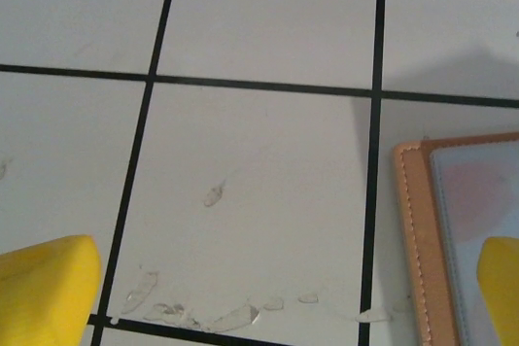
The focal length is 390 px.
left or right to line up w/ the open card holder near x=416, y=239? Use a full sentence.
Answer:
Relative to my fingers, the open card holder near x=416, y=239 is on my right.
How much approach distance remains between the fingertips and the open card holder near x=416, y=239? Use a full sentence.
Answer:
Only counting the approach direction, the open card holder near x=416, y=239 is forward of the fingertip plane by 3.9 cm.
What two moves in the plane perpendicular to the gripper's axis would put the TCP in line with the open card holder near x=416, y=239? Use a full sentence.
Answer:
To center the open card holder near x=416, y=239 on the tool axis, the gripper moves 4.8 cm to the right and 3.2 cm down.
